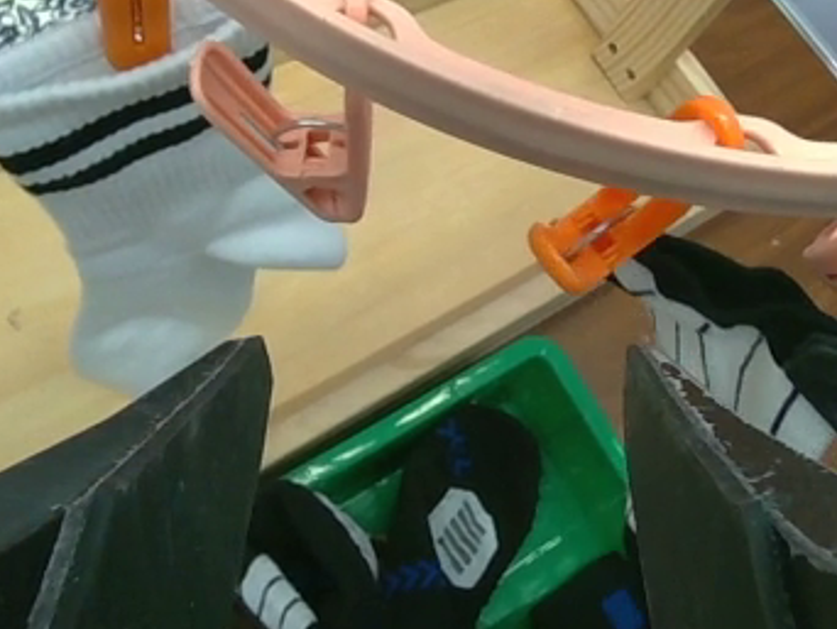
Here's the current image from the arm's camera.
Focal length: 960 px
[request] How far does the green basket at 524,380 sit from the gripper fingertips? I need it in millimeters. Digits only.
[reply] 376
